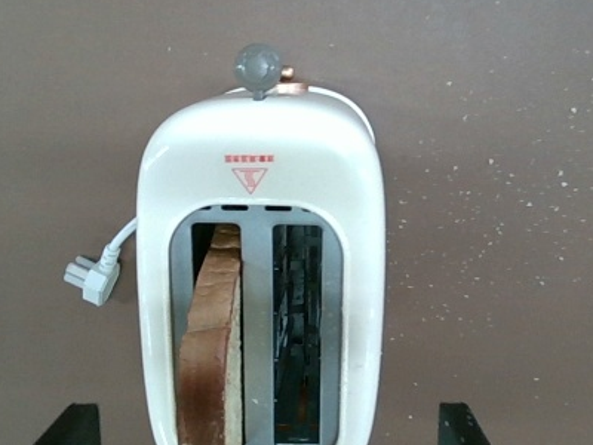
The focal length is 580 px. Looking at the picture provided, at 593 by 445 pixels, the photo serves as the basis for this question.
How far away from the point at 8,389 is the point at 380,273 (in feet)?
1.252

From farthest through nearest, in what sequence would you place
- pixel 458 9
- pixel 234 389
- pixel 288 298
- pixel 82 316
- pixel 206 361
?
pixel 82 316
pixel 458 9
pixel 288 298
pixel 234 389
pixel 206 361

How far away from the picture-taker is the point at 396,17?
1.344 feet

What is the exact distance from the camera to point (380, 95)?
424mm

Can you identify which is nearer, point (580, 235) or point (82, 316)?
point (580, 235)

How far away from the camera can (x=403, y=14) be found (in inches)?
16.08

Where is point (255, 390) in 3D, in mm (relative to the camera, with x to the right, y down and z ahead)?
(-22, 90, 311)

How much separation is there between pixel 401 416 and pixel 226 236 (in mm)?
268

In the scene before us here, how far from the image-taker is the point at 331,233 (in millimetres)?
285

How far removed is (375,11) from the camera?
1.343 ft

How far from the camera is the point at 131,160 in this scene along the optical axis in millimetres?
448

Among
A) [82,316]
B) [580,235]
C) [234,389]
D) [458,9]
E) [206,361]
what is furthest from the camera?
[82,316]

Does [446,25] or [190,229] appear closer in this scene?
[190,229]

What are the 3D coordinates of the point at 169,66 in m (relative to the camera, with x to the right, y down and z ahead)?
(-0.095, -0.118, 0.428)

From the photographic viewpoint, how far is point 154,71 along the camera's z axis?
0.430 m

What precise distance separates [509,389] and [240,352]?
10.86 inches

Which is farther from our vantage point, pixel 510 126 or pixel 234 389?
pixel 510 126

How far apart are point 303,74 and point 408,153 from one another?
9.9 cm

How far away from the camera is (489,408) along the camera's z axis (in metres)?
0.483

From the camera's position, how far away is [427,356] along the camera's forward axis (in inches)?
18.70

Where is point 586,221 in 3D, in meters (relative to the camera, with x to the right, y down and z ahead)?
(0.224, -0.001, 0.438)

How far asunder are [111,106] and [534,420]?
1.406 ft

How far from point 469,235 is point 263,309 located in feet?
0.700
